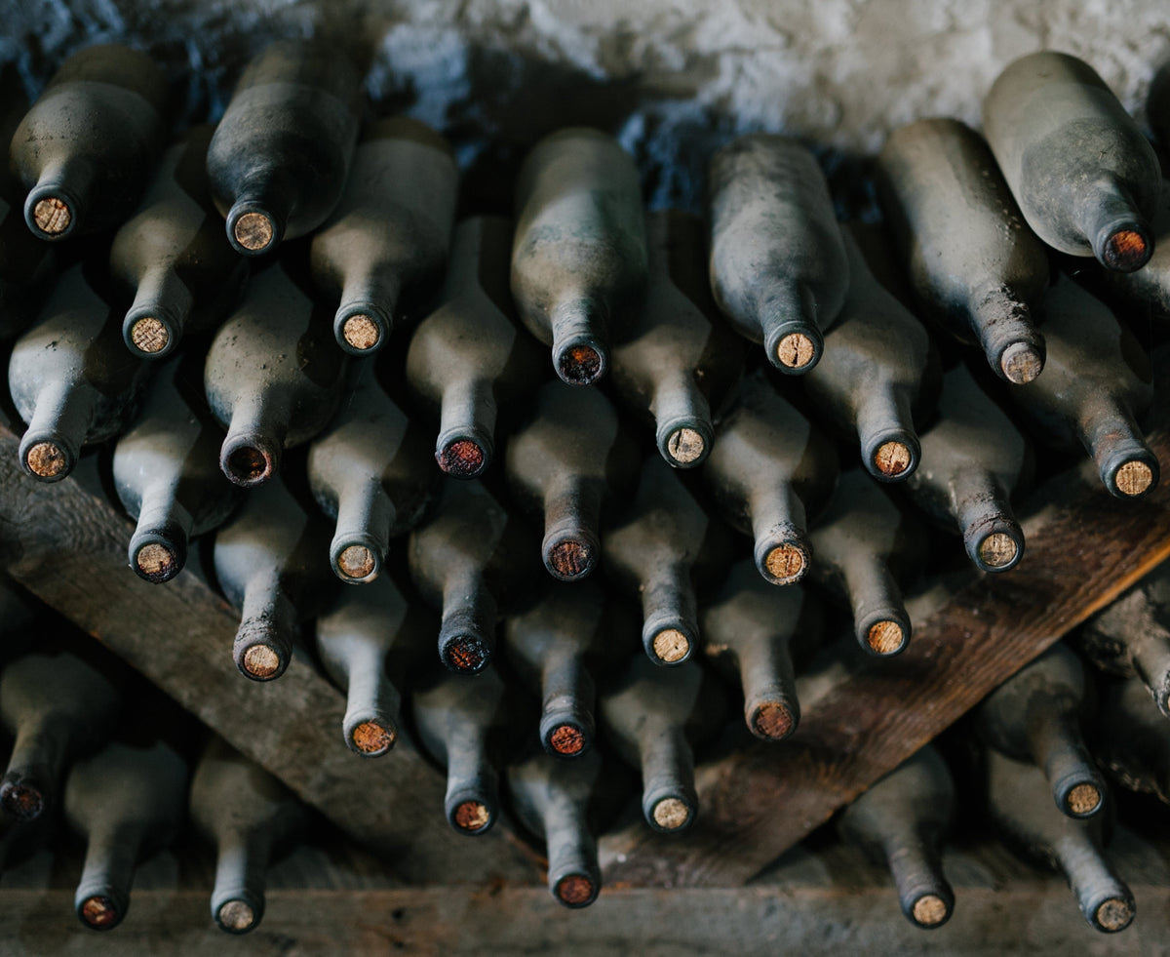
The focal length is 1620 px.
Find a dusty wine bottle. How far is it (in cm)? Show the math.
Location: (964, 242)
Edge pixels: (911, 123), (1030, 380)
Apparent span = √((1030 − 911)² + (380 − 123)²) = 283 px
Real span ≈ 17.0 cm
Distance from the camera = focal length × real span ÷ apparent span = 1620 × 17.0 ÷ 283 = 97.3 cm
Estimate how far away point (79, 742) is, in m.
1.054
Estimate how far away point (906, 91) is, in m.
1.198
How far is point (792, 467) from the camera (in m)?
0.970
